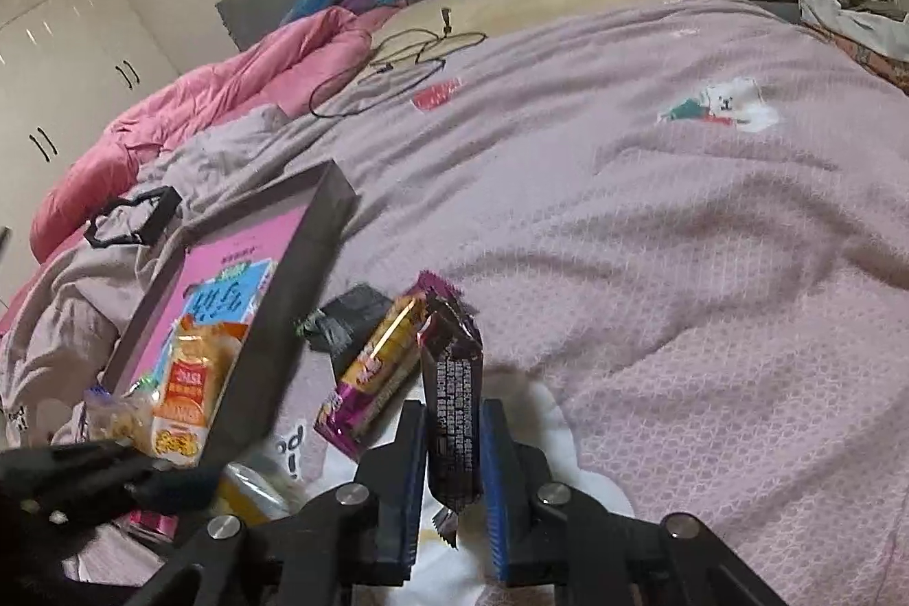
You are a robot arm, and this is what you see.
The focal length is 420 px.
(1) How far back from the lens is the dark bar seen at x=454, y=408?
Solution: 12.5 cm
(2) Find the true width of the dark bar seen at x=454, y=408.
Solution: 1.7 cm
